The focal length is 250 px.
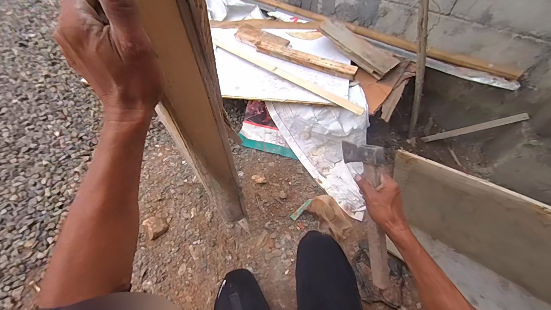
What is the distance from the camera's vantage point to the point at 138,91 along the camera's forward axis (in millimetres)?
235

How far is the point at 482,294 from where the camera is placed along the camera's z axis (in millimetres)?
759

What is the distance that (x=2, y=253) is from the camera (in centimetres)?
100.1

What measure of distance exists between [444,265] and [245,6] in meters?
1.775

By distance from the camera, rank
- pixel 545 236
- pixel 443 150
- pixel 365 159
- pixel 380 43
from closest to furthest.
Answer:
pixel 365 159, pixel 545 236, pixel 380 43, pixel 443 150

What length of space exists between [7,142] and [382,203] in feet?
5.373

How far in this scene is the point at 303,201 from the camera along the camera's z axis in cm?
107.2

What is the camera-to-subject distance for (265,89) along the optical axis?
121.9 cm

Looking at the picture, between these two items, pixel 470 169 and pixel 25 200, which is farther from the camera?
pixel 470 169

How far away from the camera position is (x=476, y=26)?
117.9 cm

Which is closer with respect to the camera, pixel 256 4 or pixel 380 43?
pixel 380 43

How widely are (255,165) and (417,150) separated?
98.9 centimetres

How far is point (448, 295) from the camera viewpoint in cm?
40.7

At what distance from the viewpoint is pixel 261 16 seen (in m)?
1.619

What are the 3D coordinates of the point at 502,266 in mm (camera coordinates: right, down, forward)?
(728, 357, 798)

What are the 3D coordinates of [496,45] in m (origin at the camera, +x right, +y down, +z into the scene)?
(1.084, -0.539, 1.220)

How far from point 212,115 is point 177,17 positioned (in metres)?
0.149

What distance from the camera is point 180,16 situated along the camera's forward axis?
251mm

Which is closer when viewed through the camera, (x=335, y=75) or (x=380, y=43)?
(x=335, y=75)

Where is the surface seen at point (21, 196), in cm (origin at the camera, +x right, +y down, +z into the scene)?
(-112.8, 18.5, 110.1)

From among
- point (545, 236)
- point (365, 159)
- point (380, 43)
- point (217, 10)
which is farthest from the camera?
point (217, 10)

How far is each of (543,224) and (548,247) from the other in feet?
0.311

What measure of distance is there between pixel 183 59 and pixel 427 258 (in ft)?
1.622
